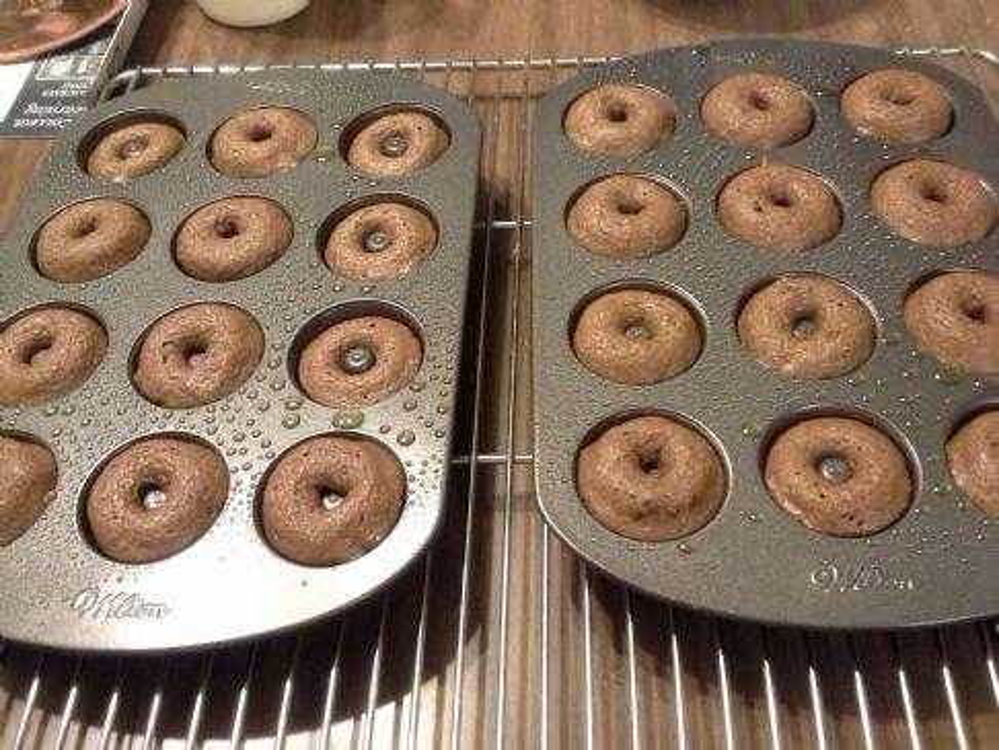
0.1 m of clearance, enough for the baked donut seen at (650, 479)? Answer yes or no.
Answer: yes
how far away is the baked donut seen at (650, 479) from the camera in this shot
Use meters. Number only.
Answer: 0.497
